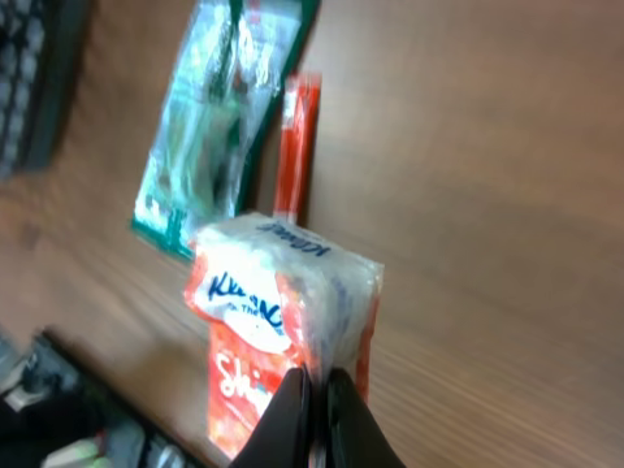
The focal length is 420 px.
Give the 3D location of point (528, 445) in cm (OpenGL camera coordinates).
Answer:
(15.4, -15.0, -29.5)

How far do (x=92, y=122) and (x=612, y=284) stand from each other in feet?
1.84

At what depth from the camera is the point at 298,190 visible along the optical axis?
0.37m

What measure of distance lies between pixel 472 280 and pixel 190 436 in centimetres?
34.0

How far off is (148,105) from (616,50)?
1.432ft

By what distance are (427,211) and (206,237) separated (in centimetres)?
24.2

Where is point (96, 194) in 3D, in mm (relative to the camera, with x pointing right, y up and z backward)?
(-266, 49, -523)

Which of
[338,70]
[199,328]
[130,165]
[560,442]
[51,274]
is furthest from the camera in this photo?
[51,274]

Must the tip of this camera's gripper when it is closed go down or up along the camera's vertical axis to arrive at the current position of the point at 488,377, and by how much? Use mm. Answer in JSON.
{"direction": "down", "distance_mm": 71}

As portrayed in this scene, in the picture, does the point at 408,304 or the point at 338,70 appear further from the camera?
the point at 338,70

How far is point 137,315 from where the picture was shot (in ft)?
1.61

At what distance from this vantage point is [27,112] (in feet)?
1.72

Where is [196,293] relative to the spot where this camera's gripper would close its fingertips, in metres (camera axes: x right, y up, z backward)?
(-0.034, 0.018, -0.024)

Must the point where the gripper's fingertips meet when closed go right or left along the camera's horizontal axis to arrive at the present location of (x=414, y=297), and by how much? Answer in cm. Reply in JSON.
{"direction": "right", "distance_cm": 8.0}

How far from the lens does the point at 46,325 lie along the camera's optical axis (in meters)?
0.58

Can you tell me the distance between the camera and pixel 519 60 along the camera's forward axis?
0.29 m

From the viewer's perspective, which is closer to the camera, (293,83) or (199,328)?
(293,83)

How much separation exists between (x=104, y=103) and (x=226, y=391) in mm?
499

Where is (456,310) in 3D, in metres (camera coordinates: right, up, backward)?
(0.110, -0.058, -0.317)

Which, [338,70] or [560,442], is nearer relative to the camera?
[560,442]

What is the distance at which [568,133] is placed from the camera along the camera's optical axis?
28.1 centimetres

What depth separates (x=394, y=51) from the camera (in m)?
0.34

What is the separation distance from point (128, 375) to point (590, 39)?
54.7 cm

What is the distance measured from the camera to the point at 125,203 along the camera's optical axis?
498 mm

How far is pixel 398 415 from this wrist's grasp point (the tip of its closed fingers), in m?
0.28

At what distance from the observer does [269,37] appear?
380 mm

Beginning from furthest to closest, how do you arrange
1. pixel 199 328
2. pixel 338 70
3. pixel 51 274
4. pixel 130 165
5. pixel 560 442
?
pixel 51 274 > pixel 130 165 > pixel 199 328 > pixel 338 70 > pixel 560 442
